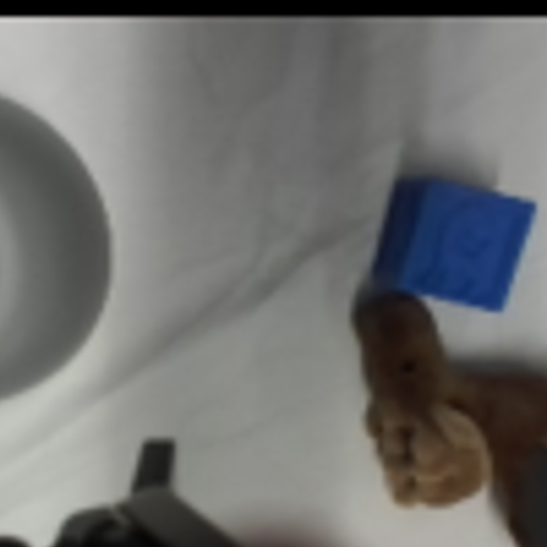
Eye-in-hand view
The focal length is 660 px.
Estimate depth: the spot at pixel <352, 511>. (Unit: centimetres) No need to be exact. Number only.
Answer: 40
between the spot at pixel <347, 391> and the spot at pixel <462, 199> which is further from camera
Answer: spot at pixel <347, 391>
Estimate how far from the lens the spot at pixel <309, 46> is. (Unit: centimetres) No need to be exact. Number only.
Answer: 37
Is the spot at pixel <451, 68> at less than 28 centimetres from the camera? (Y/N)
Answer: N.
How far into the scene is the spot at pixel <352, 303>, counting from the camera? (Unit: centimetres) No need to be exact. Number only.
Answer: 39
Distance of the spot at pixel <79, 227> from the lens? (Unit: centimetres) No need to be exact. Number only.
Answer: 34
